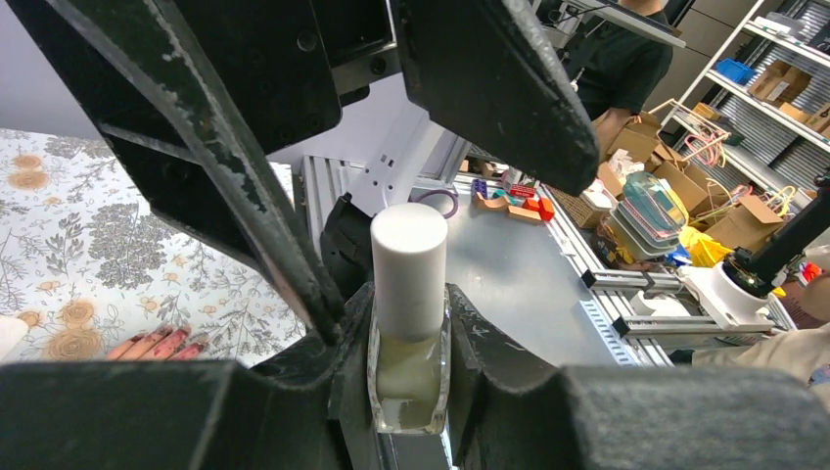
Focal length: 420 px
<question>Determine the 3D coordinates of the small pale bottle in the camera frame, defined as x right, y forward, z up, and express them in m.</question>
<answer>-0.002, 0.098, -0.031</answer>
